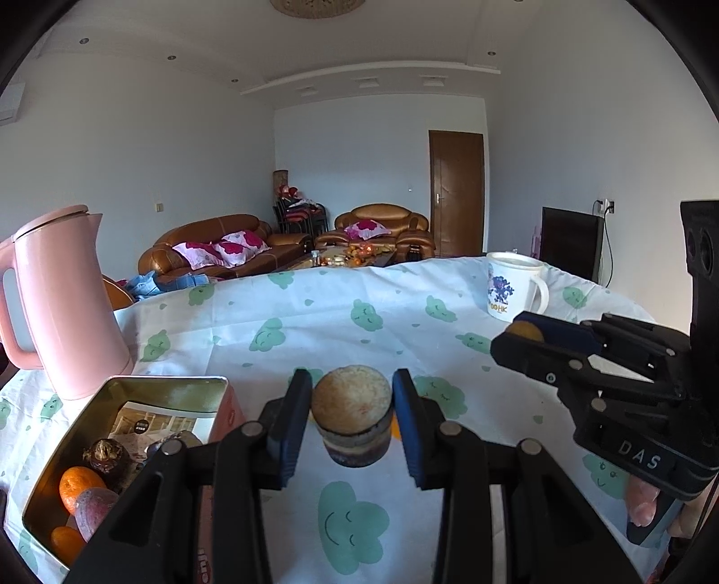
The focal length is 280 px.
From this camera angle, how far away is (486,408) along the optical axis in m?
0.221

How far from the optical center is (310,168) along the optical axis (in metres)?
4.163

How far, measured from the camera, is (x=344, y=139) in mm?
3874

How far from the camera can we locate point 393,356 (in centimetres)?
31.7

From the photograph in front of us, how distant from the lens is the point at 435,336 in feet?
1.163

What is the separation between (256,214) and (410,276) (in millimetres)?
4050

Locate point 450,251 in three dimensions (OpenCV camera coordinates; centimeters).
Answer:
(160.2, -90.0, 418.9)

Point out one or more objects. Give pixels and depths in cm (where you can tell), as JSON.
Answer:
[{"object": "short cylindrical chunk", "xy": [352, 418], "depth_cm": 10.4}, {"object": "dark fruit", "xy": [108, 456]}, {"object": "cloud-patterned cloth", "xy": [360, 315], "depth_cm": 41.4}, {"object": "tangerine", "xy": [77, 488]}, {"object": "reddish fruit", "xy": [95, 510]}, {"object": "white printed mug", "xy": [512, 288], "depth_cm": 36.2}]

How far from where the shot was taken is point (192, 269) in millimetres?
2024

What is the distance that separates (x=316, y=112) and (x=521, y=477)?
16.523 feet

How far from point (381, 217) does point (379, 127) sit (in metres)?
1.574

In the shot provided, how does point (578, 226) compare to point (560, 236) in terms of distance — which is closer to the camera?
point (578, 226)

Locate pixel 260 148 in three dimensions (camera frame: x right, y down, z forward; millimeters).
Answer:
(-1481, -2574, 3741)

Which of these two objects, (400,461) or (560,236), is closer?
(400,461)

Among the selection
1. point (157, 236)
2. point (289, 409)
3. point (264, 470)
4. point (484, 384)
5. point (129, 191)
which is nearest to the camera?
point (264, 470)

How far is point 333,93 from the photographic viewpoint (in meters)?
3.414

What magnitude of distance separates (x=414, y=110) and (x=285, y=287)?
14.705 feet

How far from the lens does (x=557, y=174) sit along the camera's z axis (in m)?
1.653
